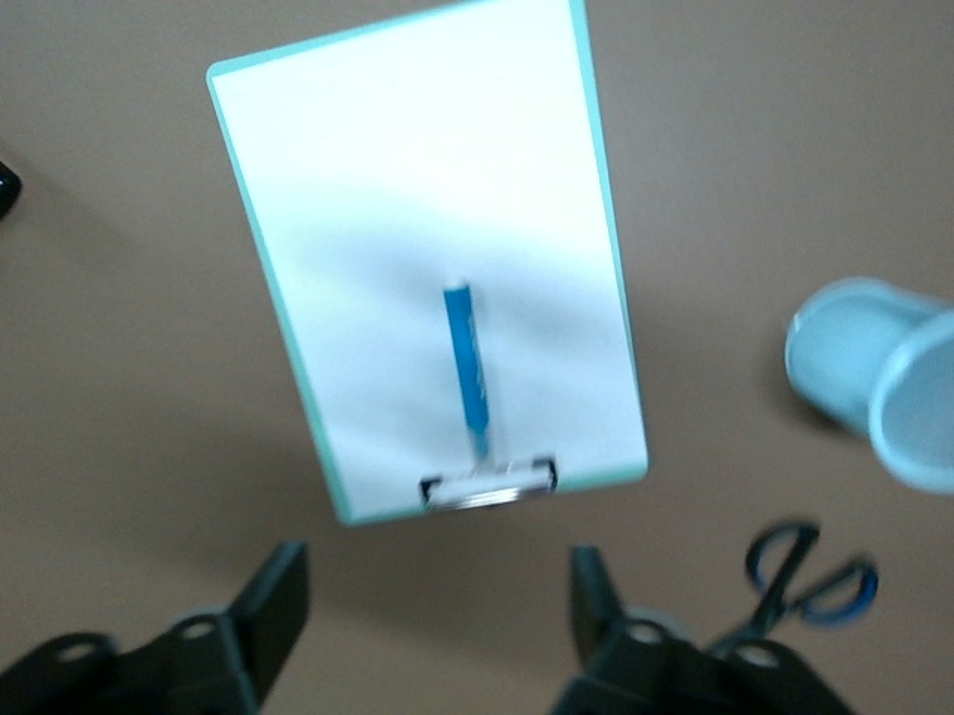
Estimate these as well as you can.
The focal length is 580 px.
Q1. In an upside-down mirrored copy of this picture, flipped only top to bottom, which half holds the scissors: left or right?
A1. right

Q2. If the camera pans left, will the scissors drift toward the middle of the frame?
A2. no

